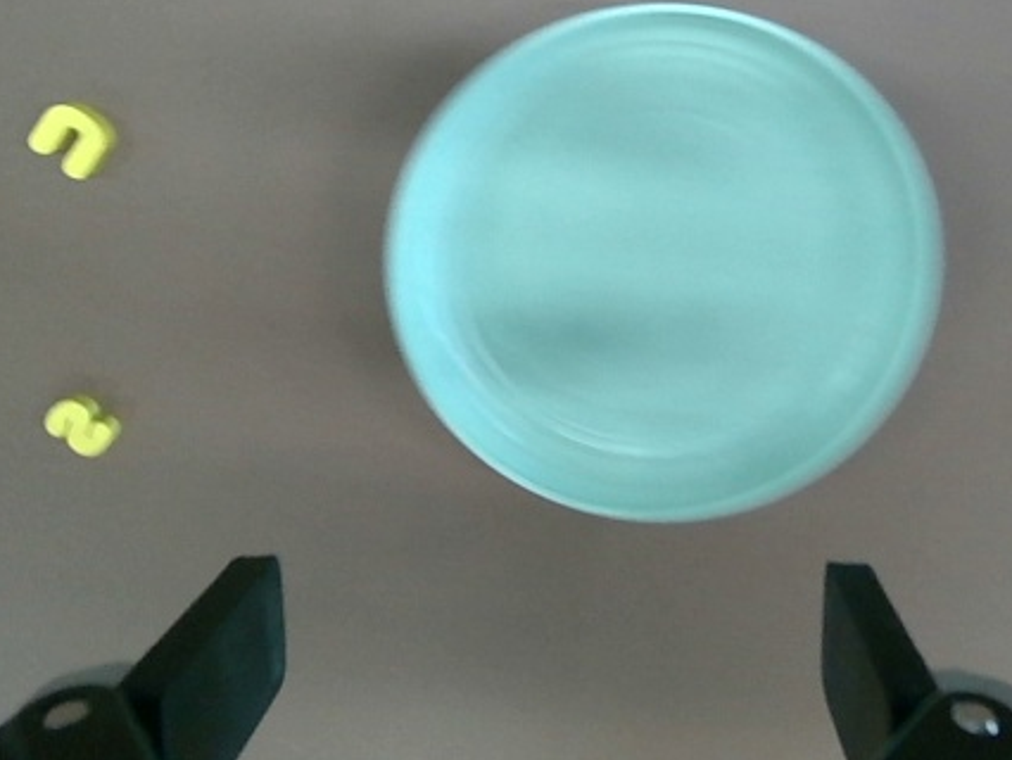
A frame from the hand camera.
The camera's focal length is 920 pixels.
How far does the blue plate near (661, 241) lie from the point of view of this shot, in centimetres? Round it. 35
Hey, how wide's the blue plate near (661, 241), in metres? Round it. 0.20
